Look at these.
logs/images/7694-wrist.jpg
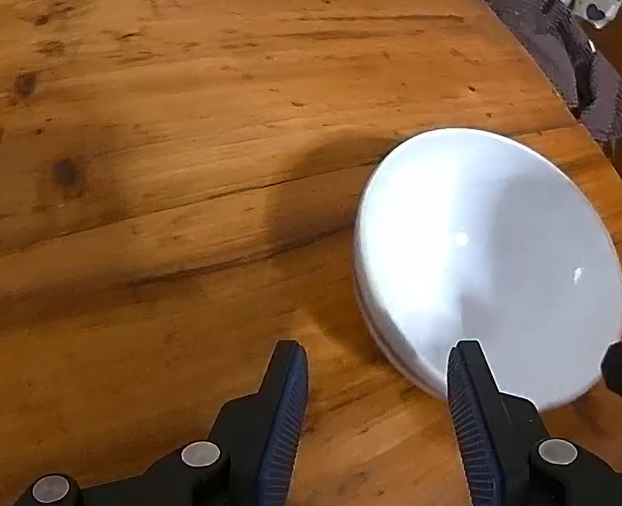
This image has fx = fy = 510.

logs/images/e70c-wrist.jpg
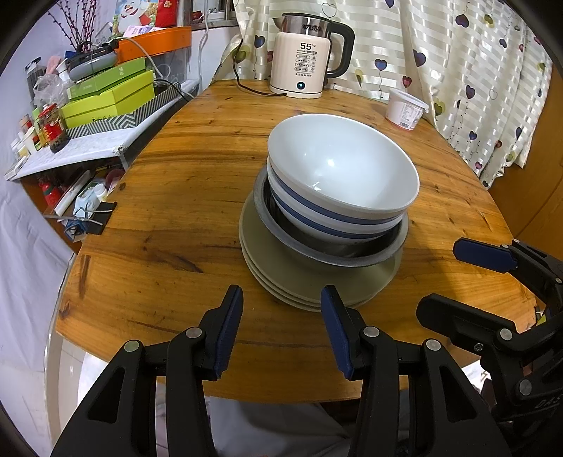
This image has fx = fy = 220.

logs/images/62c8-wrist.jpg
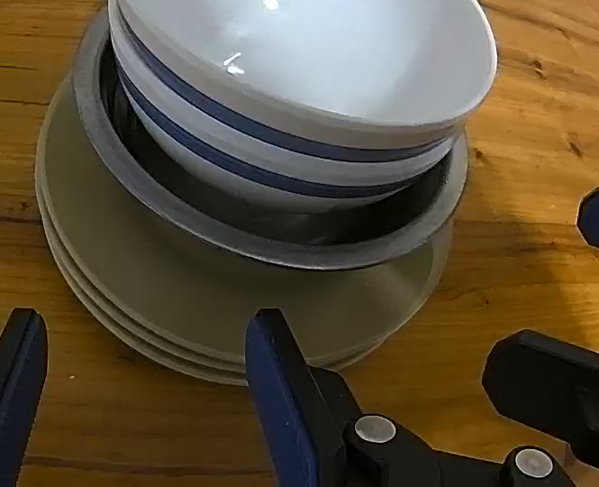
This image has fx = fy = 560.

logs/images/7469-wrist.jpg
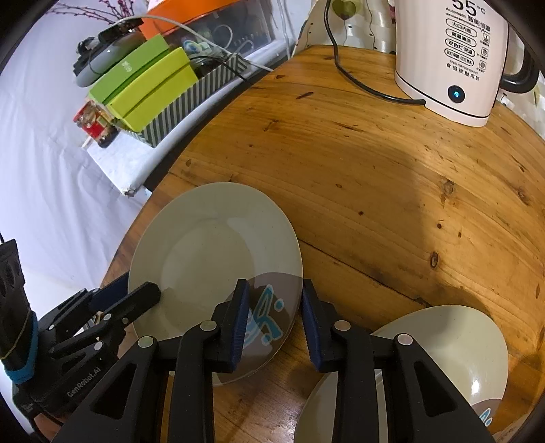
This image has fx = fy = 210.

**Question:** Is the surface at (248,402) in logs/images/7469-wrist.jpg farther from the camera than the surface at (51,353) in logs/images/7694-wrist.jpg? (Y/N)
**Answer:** N

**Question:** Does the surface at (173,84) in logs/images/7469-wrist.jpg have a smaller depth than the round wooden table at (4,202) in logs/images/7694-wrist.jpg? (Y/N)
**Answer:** N

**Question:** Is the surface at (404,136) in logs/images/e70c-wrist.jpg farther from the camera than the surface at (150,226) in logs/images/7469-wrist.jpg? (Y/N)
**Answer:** Y

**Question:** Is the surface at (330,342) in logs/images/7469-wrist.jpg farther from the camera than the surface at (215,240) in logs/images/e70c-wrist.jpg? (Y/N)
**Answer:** N

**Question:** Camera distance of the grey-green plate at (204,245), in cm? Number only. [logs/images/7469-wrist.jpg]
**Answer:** 15.3

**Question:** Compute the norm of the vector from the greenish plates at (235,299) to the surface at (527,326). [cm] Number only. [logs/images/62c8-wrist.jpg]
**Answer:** 14.6

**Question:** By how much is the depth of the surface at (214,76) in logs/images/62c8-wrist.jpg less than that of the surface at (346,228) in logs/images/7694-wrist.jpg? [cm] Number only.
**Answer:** 12.3

